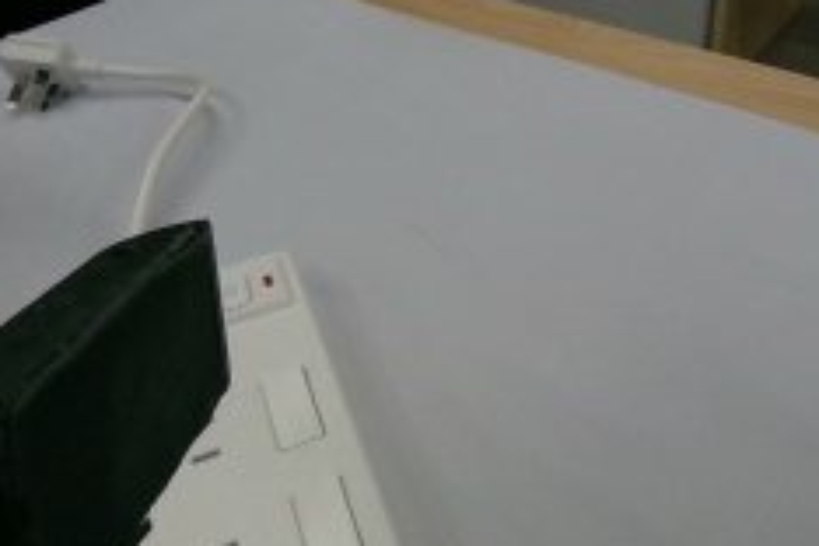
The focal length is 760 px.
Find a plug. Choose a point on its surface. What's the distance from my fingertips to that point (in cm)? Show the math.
Where the fingertips would meet: at (569, 239), depth ≈ 11.2 cm
Plug: at (33, 57), depth ≈ 42.0 cm
Ahead = object depth - fingertip depth = 42.0 - 11.2 = 30.8 cm
Right of the fingertips ≈ -27.3 cm
Down from the fingertips ≈ -8.3 cm
Distance = sqrt(ahead^2 + right^2 + down^2) = sqrt(30.8^2 + (-27.3)^2 + (-8.3)^2) = 42.0 cm
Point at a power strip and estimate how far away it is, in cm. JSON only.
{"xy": [271, 540], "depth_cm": 19.4}
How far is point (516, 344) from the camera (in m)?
0.277
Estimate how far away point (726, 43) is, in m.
1.558
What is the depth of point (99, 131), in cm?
41.2
